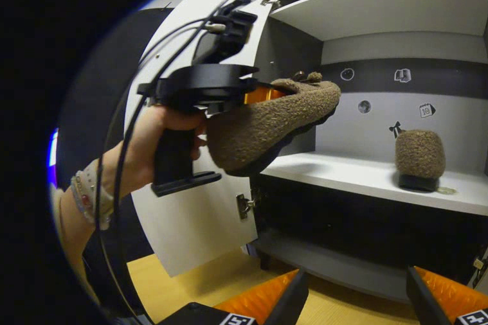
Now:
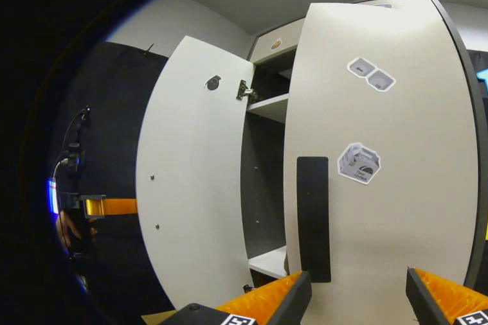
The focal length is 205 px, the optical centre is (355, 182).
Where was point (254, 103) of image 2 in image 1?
[277, 9]
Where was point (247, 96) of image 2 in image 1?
[271, 3]
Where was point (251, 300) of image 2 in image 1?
on the gripper
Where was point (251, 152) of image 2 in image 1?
[270, 51]
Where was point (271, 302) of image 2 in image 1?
on the gripper
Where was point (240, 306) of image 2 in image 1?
on the gripper
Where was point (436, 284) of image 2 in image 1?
on the gripper
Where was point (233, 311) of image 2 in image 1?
on the gripper
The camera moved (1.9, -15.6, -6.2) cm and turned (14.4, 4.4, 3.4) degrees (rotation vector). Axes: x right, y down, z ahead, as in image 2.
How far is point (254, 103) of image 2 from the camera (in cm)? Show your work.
In image 1: (277, 9)
Lens distortion: too large to triangulate
Depth: about 47.7 cm
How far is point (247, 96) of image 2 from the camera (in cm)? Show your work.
In image 1: (271, 3)
Lens distortion: too large to triangulate
Depth: about 44.1 cm
